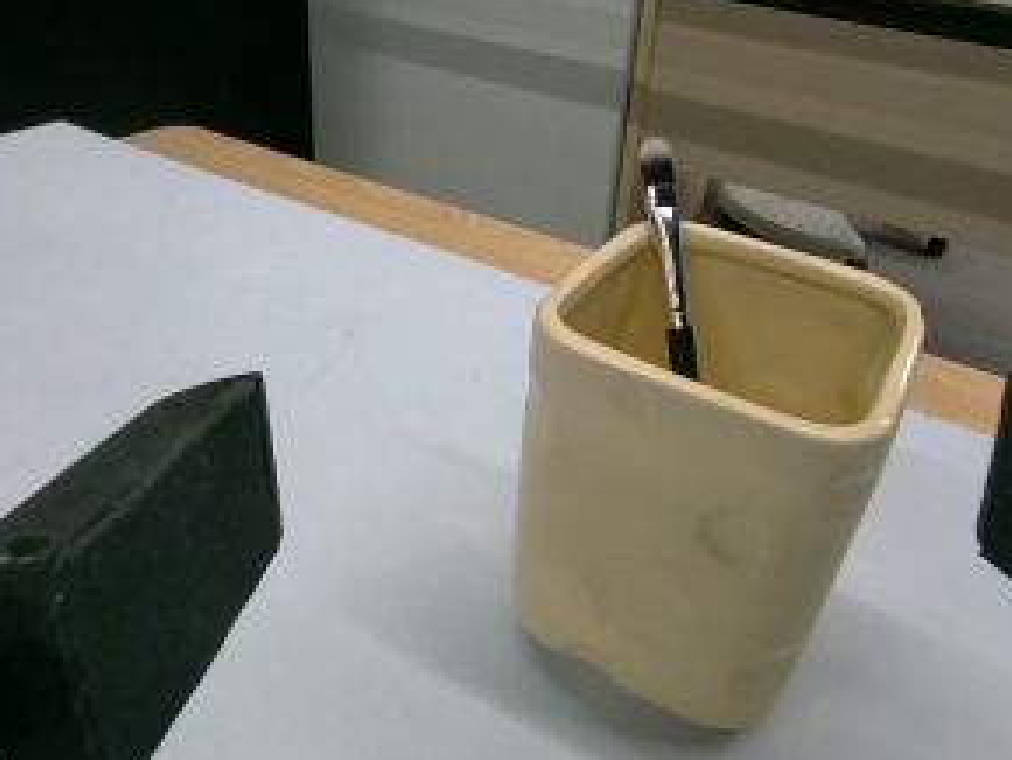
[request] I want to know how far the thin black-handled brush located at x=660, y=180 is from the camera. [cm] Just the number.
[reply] 21.1
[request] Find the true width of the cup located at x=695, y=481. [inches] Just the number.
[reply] 3.0
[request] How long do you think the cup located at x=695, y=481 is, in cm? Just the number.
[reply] 12.5
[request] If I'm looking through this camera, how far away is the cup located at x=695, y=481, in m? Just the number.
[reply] 0.160
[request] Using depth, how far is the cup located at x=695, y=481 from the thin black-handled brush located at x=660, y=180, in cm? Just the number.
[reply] 9.1
